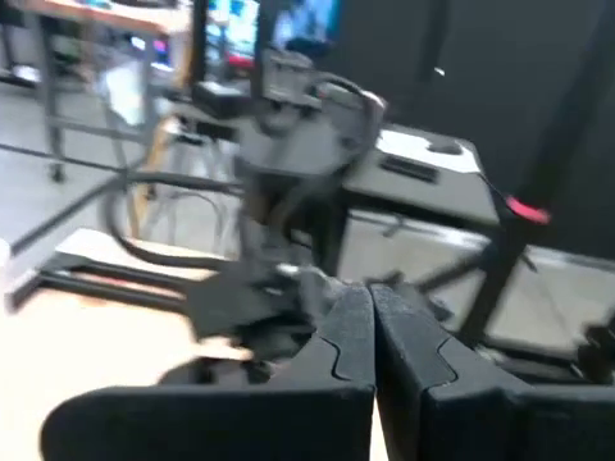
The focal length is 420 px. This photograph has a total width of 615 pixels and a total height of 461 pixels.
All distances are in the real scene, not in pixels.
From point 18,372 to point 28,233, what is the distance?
184.0 cm

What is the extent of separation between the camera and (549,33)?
205.8 centimetres

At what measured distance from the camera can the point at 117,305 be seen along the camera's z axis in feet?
2.366

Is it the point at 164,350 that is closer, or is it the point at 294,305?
the point at 294,305

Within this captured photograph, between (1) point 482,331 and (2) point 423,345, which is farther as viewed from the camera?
(1) point 482,331

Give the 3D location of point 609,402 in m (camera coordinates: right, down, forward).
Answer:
(0.026, 0.015, 0.034)

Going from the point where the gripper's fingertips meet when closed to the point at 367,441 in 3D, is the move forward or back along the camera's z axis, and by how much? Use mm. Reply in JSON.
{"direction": "back", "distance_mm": 73}

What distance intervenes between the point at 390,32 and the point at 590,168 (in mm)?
1488

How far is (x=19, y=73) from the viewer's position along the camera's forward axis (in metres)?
3.837

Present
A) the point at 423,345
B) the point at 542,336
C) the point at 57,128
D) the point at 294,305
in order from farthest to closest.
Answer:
1. the point at 57,128
2. the point at 542,336
3. the point at 294,305
4. the point at 423,345

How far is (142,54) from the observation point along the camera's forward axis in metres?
2.172

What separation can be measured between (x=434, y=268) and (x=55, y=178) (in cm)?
237.9

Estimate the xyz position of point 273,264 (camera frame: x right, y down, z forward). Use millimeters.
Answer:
(-19, 19, 234)

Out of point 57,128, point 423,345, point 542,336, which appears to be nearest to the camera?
point 423,345

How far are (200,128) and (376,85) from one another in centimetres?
160.8

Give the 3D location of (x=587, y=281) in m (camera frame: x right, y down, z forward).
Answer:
(1.832, 0.331, 2.577)

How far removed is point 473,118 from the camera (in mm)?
2341

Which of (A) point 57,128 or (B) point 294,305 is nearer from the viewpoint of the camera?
(B) point 294,305

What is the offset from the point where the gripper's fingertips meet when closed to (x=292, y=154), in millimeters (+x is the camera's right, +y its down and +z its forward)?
(-26, -67, 149)

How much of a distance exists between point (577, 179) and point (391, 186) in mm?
2141

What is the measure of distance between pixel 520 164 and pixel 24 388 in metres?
2.561

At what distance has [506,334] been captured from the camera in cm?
199.9

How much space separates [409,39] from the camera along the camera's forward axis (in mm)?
2207

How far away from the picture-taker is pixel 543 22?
6.691 ft

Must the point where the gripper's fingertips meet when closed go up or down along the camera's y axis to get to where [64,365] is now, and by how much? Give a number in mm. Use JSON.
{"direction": "down", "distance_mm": 171}

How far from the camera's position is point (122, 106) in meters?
2.501

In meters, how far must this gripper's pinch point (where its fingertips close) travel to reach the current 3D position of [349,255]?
2.298
